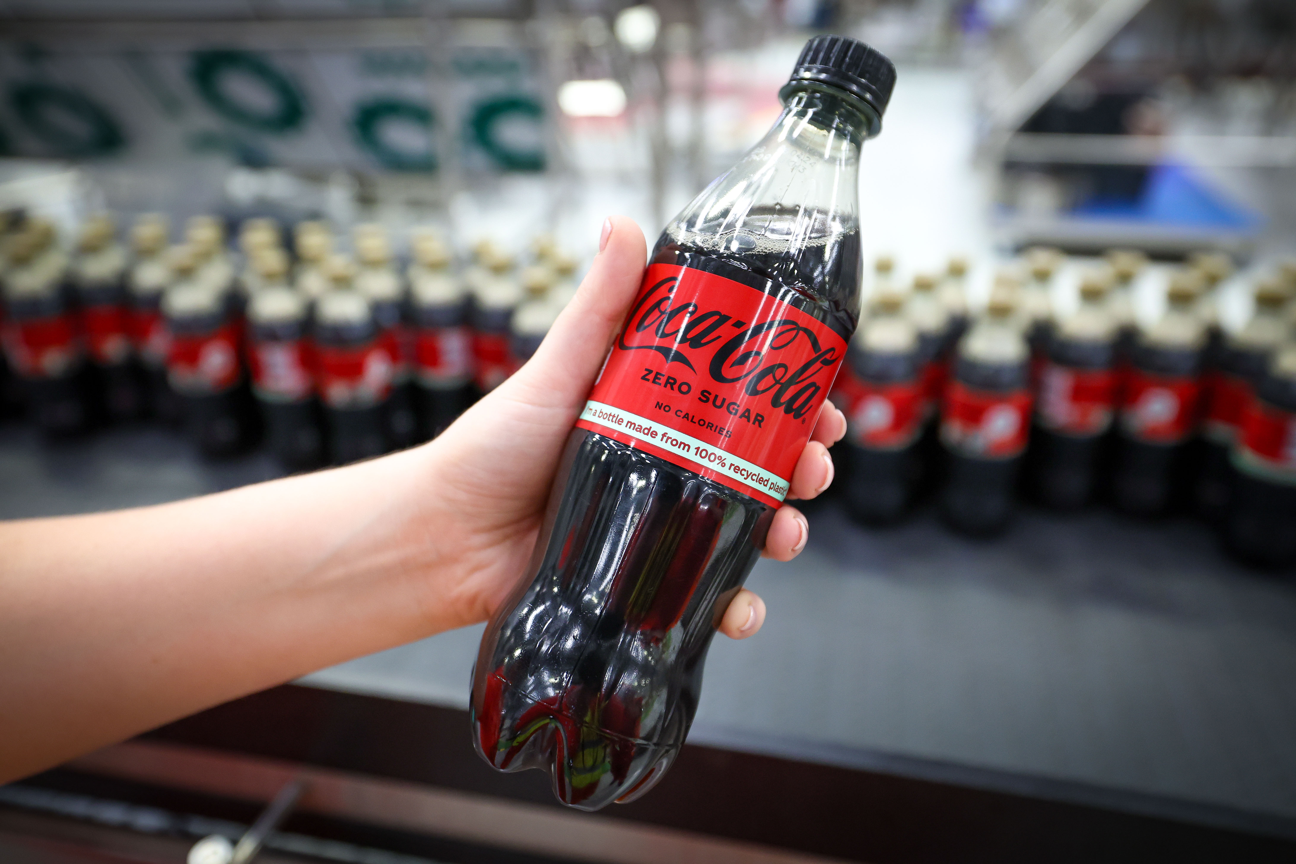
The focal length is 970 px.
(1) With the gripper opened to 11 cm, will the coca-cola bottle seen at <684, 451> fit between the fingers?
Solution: Yes.
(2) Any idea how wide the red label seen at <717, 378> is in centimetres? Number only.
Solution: 5.9
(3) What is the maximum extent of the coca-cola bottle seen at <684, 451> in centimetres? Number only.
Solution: 23.5
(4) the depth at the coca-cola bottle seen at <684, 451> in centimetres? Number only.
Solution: 26.1
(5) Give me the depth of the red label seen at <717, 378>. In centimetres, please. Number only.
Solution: 26.2
